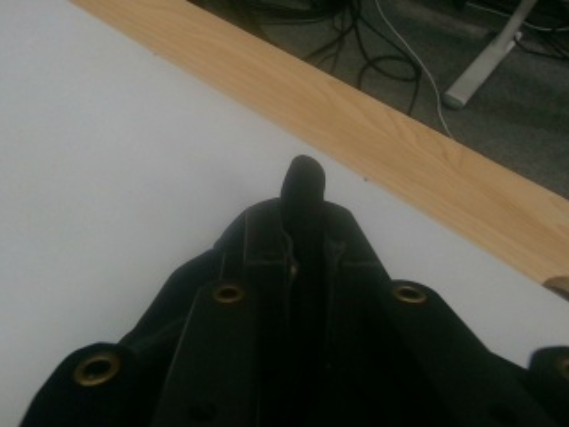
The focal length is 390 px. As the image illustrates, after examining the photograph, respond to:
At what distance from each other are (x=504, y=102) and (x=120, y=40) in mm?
1312

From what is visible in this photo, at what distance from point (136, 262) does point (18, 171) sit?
0.10m

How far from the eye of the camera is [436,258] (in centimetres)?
23.8

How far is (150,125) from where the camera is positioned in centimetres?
26.8

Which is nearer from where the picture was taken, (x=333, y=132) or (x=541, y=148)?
(x=333, y=132)

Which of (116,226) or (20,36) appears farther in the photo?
(20,36)

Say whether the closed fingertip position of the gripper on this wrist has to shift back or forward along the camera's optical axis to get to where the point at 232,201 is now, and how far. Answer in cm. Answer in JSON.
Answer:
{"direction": "forward", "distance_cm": 13.0}

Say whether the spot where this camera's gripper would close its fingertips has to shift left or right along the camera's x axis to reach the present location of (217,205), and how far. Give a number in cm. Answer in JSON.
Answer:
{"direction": "left", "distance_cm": 4.3}

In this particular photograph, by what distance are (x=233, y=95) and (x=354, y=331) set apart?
0.28m

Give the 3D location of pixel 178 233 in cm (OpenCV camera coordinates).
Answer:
(-6.3, 1.2, 22.7)

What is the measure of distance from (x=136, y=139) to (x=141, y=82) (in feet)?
0.19

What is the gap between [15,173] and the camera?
235 millimetres

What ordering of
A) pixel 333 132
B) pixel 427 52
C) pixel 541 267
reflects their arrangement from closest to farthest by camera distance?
pixel 541 267 → pixel 333 132 → pixel 427 52

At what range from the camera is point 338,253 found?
0.283 ft

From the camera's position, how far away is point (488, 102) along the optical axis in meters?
1.29

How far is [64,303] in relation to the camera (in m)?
0.20

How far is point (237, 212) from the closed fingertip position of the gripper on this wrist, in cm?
13.0

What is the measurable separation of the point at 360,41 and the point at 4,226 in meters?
1.39

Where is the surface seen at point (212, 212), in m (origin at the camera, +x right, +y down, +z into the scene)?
(-0.045, -0.001, 0.237)

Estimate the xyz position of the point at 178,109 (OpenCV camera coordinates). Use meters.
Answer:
(-0.078, -0.076, 0.278)

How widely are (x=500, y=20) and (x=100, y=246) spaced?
5.854 ft

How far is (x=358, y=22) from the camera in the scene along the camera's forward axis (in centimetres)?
144.5

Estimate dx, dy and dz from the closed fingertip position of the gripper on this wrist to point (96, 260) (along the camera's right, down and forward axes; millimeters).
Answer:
(-107, 20, 100)

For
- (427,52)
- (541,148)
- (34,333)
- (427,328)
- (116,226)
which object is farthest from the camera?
(427,52)

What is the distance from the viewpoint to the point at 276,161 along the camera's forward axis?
26.3 cm

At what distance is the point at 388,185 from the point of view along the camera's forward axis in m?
0.29
